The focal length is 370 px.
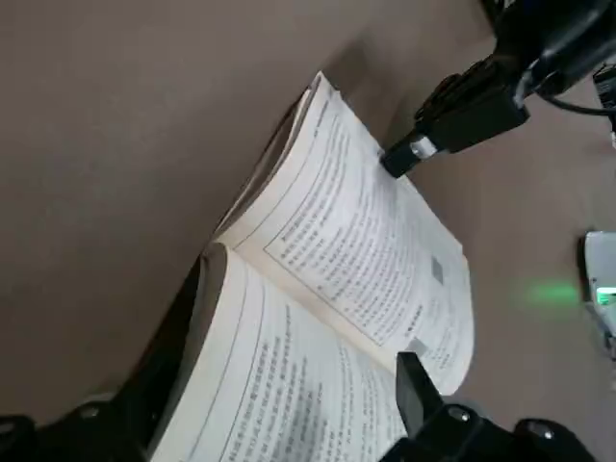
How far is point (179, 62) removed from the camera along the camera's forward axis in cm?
21.3

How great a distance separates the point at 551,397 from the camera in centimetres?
51.2

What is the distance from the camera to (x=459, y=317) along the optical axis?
321mm

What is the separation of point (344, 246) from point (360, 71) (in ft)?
0.588

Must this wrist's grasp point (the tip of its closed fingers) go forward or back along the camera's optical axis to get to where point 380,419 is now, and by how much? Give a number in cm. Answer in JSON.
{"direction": "forward", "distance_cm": 3.9}

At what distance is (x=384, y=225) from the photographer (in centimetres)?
26.9

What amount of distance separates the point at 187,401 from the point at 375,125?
0.908ft

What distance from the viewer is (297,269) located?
0.720 ft

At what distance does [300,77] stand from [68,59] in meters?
0.152

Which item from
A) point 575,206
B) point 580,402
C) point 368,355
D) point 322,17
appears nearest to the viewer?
point 368,355

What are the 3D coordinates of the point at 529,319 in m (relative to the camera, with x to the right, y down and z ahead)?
(0.298, 0.112, 0.502)

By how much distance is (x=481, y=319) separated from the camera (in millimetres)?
409

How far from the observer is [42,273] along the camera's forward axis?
156 millimetres

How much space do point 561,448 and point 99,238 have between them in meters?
0.184

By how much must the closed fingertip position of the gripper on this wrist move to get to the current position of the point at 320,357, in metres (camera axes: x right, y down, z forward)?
(0.014, 0.008, 0.025)

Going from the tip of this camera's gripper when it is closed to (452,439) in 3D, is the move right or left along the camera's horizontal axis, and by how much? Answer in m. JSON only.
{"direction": "right", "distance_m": 0.041}

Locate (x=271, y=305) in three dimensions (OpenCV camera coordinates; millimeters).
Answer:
(-17, 32, 173)

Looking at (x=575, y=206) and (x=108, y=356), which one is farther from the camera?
(x=575, y=206)

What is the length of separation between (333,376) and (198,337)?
7.3cm

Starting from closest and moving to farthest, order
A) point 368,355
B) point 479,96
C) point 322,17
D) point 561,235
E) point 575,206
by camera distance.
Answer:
point 368,355, point 479,96, point 322,17, point 561,235, point 575,206

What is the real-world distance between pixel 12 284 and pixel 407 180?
0.297 m

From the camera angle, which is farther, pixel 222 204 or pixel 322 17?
pixel 322 17

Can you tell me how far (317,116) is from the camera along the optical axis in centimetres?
24.5

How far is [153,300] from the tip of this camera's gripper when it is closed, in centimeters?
7.6

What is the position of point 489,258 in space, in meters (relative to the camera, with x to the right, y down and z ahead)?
(0.216, 0.027, 0.446)

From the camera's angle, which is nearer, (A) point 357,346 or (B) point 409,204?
(A) point 357,346

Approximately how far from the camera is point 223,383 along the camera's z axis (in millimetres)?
136
